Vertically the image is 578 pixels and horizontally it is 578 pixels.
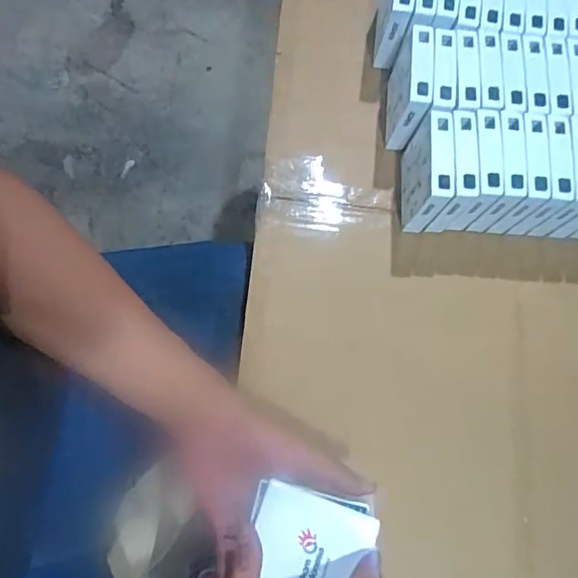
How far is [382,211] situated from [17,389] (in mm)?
380

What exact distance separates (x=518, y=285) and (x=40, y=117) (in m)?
1.354

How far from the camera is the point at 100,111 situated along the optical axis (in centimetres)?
139.9

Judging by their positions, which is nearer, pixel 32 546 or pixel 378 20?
pixel 32 546

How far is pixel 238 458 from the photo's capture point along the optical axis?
0.405 meters

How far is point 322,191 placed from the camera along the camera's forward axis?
0.547 meters

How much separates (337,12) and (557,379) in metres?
0.464

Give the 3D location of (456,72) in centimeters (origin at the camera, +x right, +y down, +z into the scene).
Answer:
(15.5, -20.3, 48.7)

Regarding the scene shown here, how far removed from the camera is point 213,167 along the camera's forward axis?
4.504 feet

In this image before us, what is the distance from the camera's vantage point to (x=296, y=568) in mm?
371

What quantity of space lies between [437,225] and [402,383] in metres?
0.160

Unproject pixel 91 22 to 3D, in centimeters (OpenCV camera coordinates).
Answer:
(-58.8, -79.3, 148.4)

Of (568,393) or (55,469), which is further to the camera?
(568,393)

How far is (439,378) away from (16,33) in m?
1.572

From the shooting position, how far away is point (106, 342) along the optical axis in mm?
380

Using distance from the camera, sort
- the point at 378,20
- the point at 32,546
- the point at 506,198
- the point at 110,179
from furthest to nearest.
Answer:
the point at 110,179 → the point at 378,20 → the point at 506,198 → the point at 32,546

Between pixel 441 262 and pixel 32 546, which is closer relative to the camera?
pixel 32 546

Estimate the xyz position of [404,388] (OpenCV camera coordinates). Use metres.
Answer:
(0.108, 0.094, 0.491)

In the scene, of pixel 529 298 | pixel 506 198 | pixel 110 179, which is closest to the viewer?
pixel 506 198

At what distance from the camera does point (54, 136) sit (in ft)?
4.537

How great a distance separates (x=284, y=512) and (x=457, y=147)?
343 millimetres

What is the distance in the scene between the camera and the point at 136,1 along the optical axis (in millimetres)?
1498

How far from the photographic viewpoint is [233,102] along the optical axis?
4.672 ft
